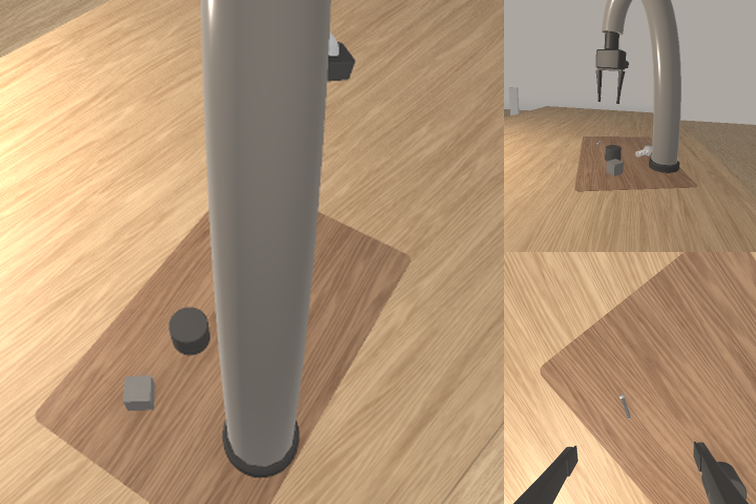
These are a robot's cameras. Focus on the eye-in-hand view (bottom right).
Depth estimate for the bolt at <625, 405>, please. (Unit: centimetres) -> About 30.3 centimetres.
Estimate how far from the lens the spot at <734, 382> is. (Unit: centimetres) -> About 28.9 centimetres.
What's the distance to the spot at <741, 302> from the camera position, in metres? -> About 0.269 metres.
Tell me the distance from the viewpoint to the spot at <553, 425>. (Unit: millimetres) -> About 325 millimetres.
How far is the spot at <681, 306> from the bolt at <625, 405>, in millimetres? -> About 145 millimetres.
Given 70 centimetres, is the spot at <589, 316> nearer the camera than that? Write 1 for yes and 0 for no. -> 1
